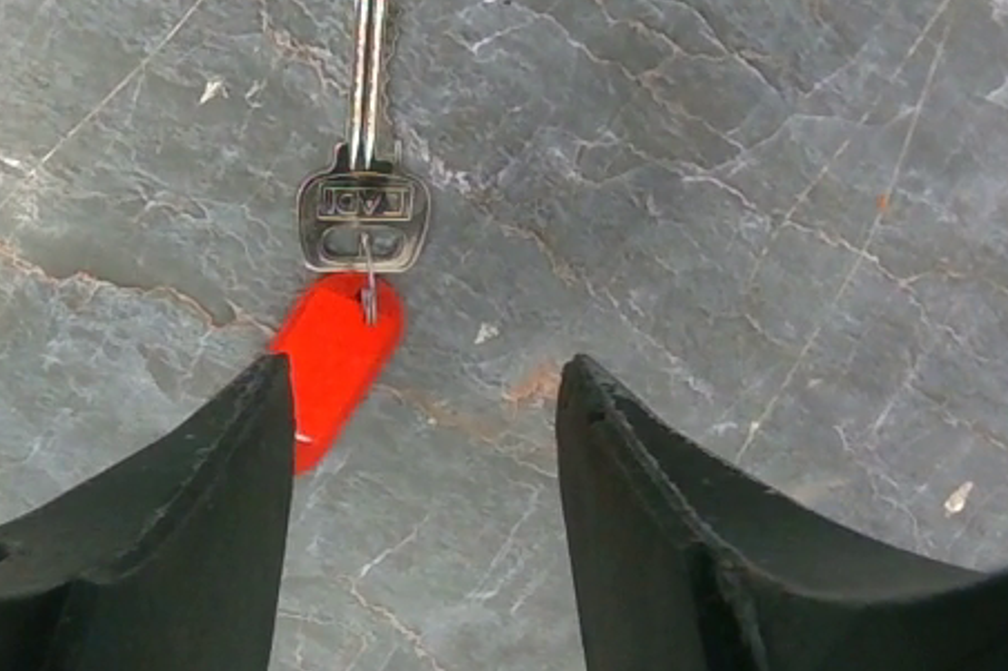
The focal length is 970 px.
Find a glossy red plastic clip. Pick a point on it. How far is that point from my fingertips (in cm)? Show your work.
Where the fingertips would meet: pixel (424, 372), depth ≈ 15.0 cm
Glossy red plastic clip: pixel (337, 348), depth ≈ 18.7 cm
Forward = object depth - fingertip depth = 18.7 - 15.0 = 3.7 cm
Right of the fingertips ≈ -1.7 cm
Down from the fingertips ≈ 0.0 cm
Distance = √(forward² + right² + down²) = √(3.7² + (-1.7)² + 0.0²) = 4.1 cm
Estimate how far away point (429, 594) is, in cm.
22.0
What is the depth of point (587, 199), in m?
0.191
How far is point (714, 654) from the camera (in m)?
0.066
